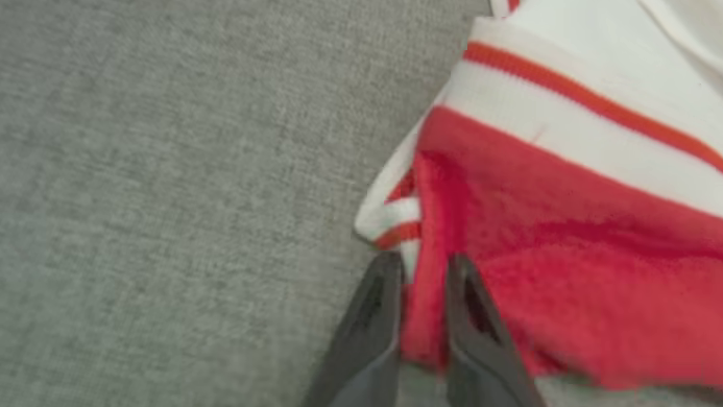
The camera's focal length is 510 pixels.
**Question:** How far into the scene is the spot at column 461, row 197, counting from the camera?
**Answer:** approx. 9.9 cm

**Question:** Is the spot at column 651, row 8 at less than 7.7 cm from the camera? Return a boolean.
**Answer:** false

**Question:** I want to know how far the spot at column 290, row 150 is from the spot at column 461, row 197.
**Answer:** approx. 3.5 cm

